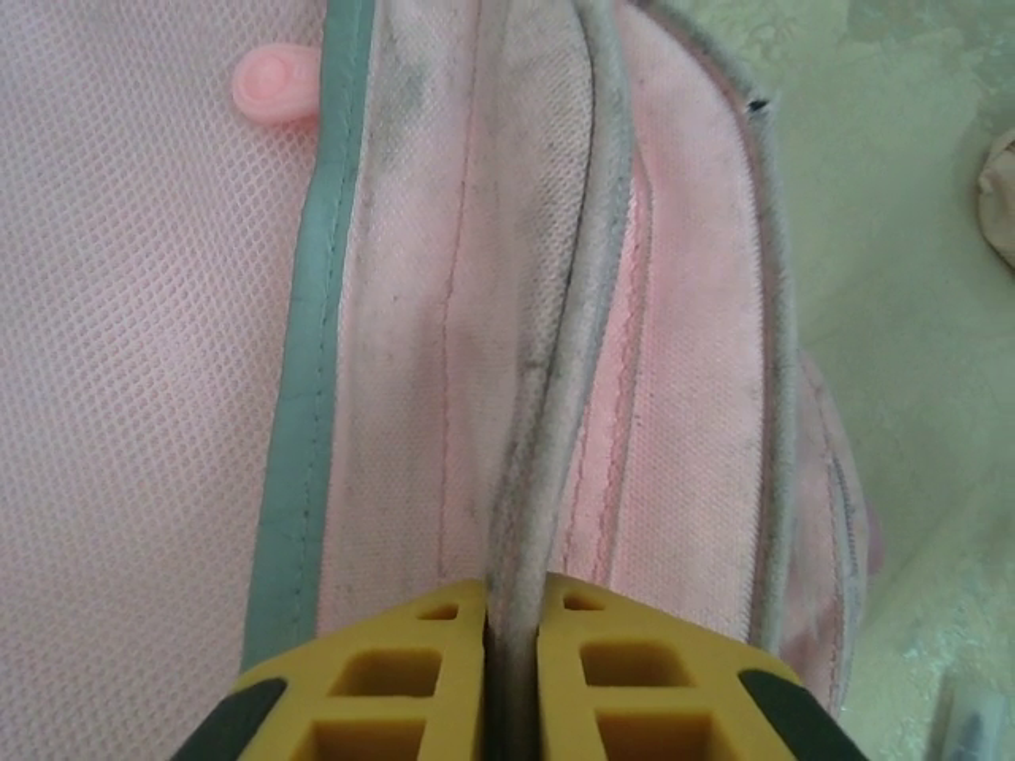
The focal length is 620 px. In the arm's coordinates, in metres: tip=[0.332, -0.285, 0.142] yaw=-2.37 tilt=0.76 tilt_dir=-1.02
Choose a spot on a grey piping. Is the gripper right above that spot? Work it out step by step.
Grey piping: pixel (547, 395)
Where the gripper would land: (506, 602)
Offset right in the image ≈ 0.000 m
Offset up in the image ≈ 0.026 m
Image right, in the arm's axes = (cos(yaw), sin(yaw)) = (cos(-2.37), sin(-2.37)) = (-0.717, -0.697)
Image up, in the arm's axes = (-sin(yaw), cos(yaw)) = (0.697, -0.717)
Move = offset right × image right + offset up × image up = 0.000 × (-0.717, -0.697) + 0.026 × (0.697, -0.717) = (0.018, -0.019) m
Goal = tip + move = (0.332, -0.285) + (0.018, -0.019) = (0.350, -0.304) m
Distance to move = √(0.018² + (-0.019)²) = 0.026 m
Lined up (within 0.02 m)? 0.026 ≥ 0.02, so no
